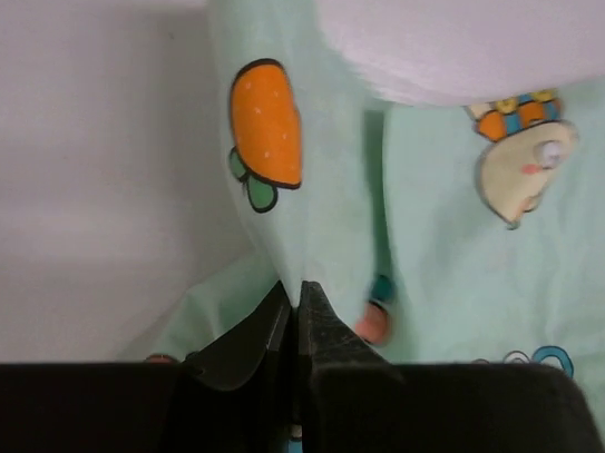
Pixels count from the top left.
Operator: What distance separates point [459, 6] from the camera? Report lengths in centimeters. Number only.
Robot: 22.3
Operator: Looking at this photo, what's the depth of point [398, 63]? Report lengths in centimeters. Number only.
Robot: 21.9
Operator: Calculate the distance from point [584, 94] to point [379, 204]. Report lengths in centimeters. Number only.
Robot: 14.8
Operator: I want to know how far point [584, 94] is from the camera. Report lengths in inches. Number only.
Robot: 10.0
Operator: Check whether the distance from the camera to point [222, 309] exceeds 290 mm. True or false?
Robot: False.
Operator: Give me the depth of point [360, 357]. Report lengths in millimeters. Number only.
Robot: 80
